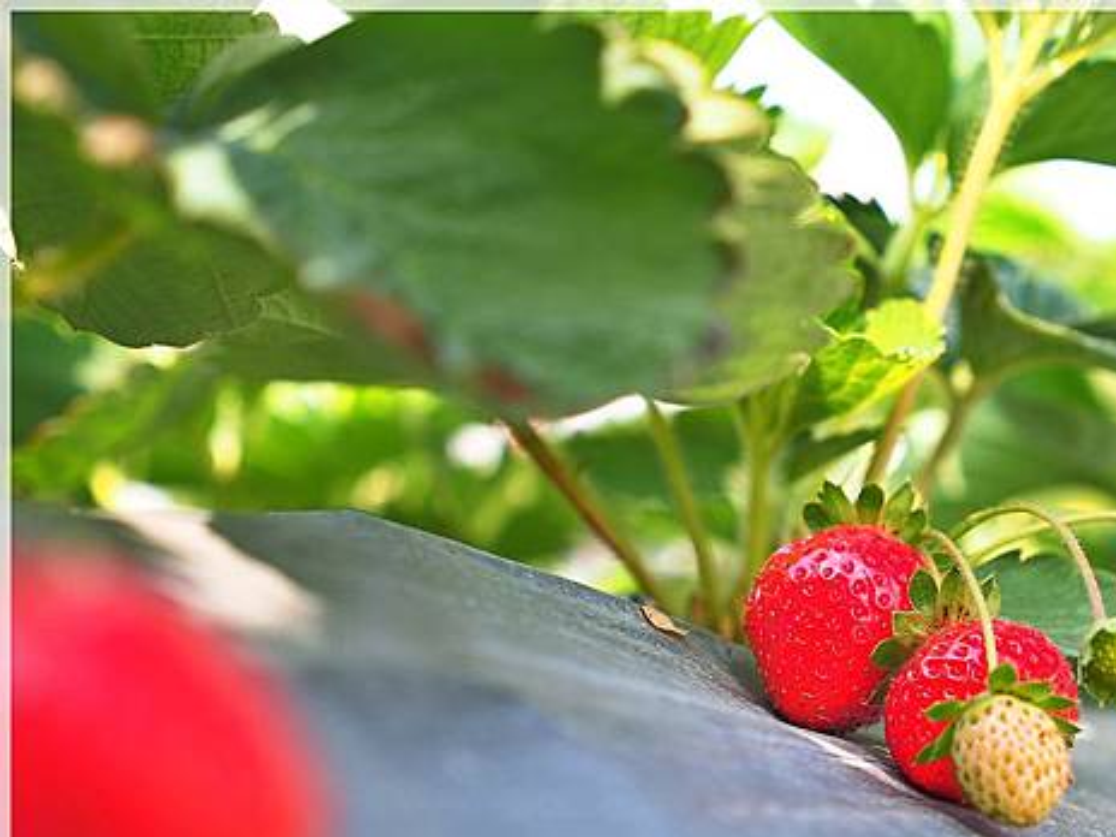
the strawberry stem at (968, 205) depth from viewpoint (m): 0.400
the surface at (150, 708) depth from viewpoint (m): 0.231
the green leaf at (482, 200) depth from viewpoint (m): 0.254
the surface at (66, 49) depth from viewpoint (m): 0.269
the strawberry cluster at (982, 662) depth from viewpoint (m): 0.322
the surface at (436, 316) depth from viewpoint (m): 0.246
